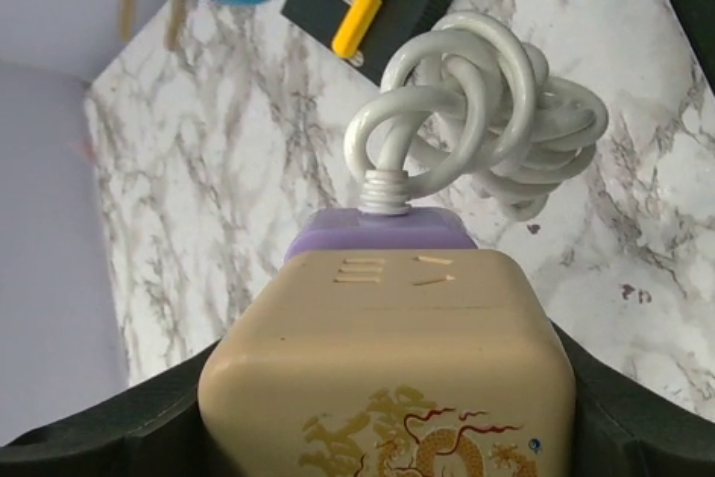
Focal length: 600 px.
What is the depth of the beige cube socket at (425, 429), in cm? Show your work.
True span ≈ 5.4 cm
Edges: (207, 429), (570, 429)
Span in the image = 570 - 207 = 363 px
Depth = focal length · true span / span in the image = 600 · 5.4 / 363 = 8.9 cm
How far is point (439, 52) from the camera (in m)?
0.16
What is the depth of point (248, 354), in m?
0.09
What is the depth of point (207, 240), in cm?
64.9
